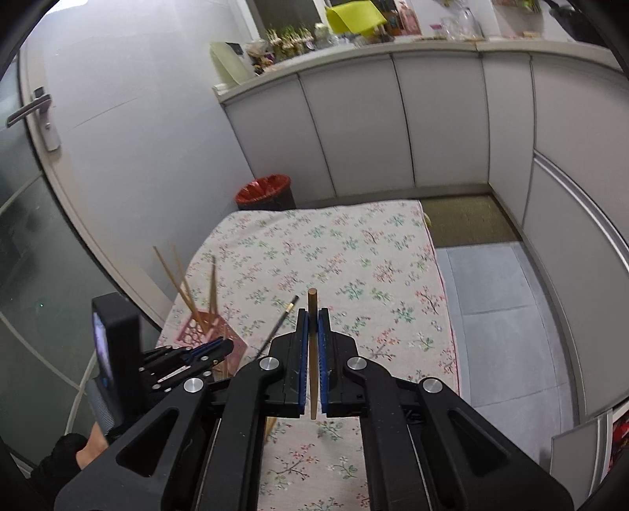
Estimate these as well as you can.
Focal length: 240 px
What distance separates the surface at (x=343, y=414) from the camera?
6.6 cm
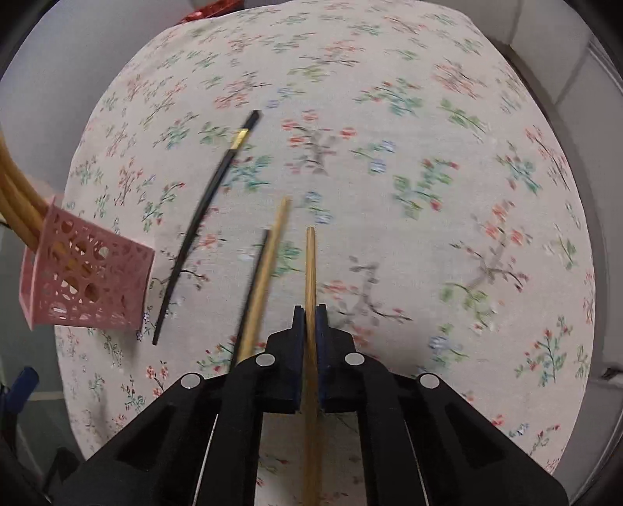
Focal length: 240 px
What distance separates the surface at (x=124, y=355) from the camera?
14.9 cm
